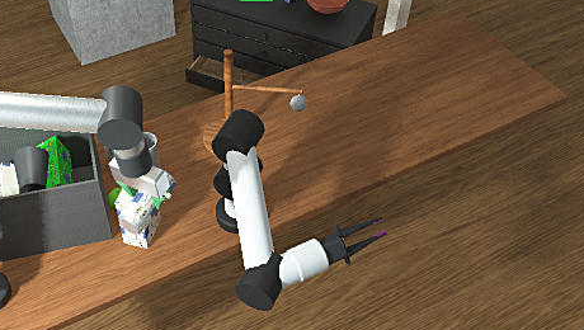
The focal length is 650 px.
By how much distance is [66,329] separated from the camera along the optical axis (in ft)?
7.220

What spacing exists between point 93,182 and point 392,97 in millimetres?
958

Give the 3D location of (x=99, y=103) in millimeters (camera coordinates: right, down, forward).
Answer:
(-318, -102, 1058)

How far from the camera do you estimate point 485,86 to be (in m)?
2.023

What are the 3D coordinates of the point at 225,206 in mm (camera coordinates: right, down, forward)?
(-165, 101, 1594)

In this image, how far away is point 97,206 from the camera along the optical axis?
146.3cm

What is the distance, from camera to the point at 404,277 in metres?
2.440

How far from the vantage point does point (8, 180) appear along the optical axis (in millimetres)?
1543

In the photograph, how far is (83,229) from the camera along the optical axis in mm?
1506

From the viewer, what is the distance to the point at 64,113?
1036 millimetres

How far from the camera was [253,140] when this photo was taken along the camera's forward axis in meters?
1.400
